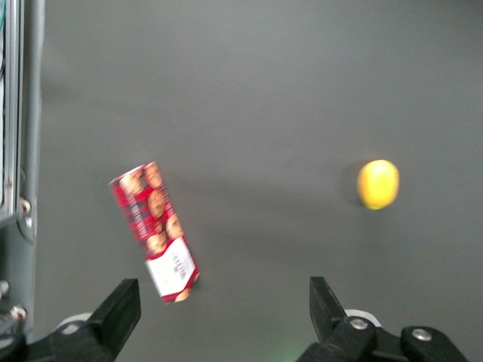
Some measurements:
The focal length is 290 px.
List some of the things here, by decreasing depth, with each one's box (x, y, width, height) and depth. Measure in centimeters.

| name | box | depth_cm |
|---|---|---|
| red cracker box | [109, 162, 90, 141] | 49.0 |
| yellow lemon | [357, 160, 42, 50] | 46.9 |

